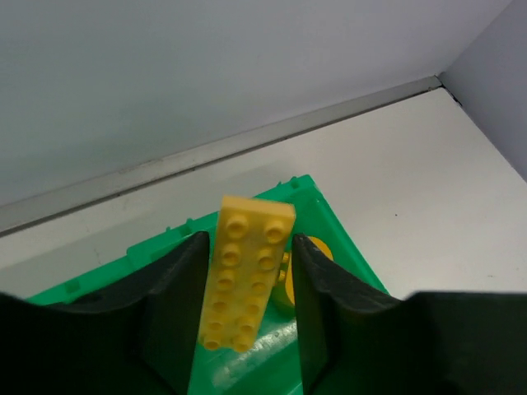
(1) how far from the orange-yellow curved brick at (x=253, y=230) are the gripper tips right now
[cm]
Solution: Estimated at 1.3 centimetres.
